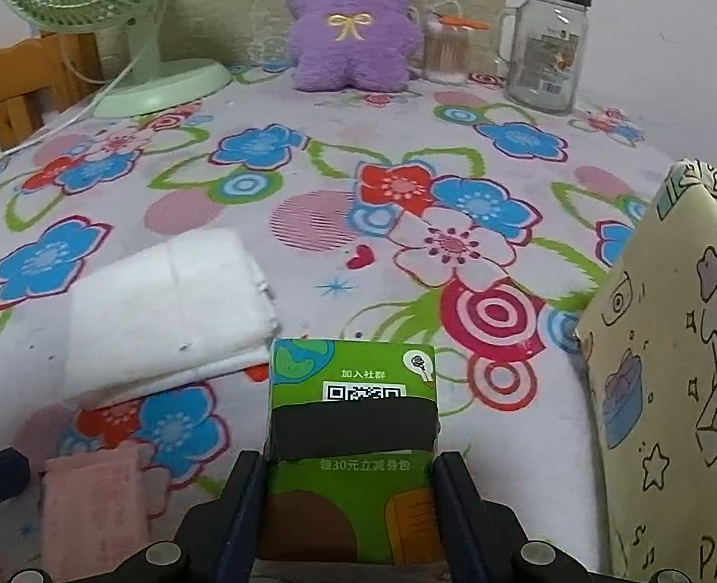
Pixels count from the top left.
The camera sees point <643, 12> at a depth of 461 millimetres.
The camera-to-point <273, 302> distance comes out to 212 millimetres.
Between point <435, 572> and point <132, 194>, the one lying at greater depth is point <132, 194>.
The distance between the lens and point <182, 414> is 164 millimetres.
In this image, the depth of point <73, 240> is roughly 256 millimetres.
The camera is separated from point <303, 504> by 104 millimetres.
